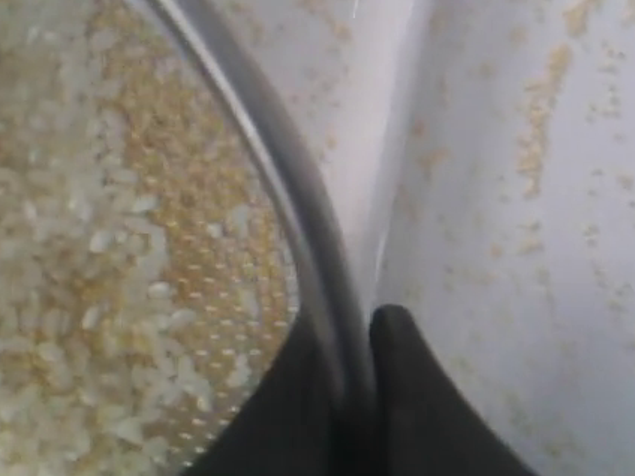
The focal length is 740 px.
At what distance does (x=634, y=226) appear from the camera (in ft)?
0.59

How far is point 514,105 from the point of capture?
0.18 metres

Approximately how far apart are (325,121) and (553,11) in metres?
0.06

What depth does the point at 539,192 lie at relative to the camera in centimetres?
18.4

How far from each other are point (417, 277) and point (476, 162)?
34 mm

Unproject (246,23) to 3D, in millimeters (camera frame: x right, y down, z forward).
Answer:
(-18, -54, 185)

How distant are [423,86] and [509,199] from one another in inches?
1.44

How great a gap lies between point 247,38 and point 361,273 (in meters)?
0.07

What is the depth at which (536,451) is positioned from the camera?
7.52 inches

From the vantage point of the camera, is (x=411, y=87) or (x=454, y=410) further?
(x=411, y=87)

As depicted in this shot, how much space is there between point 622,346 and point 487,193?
5.1 cm

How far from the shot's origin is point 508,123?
0.601 feet

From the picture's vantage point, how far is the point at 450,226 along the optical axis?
0.19 m

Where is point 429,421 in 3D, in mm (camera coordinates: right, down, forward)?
(14, 23, 92)

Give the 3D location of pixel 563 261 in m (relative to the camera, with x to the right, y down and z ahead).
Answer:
(0.062, 0.006, 0.185)

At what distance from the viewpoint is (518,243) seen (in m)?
0.19

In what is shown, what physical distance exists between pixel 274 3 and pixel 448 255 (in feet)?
0.26

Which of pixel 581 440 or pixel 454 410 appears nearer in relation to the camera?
pixel 454 410

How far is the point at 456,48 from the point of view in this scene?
18.3cm

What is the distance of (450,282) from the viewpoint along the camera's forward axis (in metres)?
0.19

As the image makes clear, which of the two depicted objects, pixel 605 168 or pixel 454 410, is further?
pixel 605 168
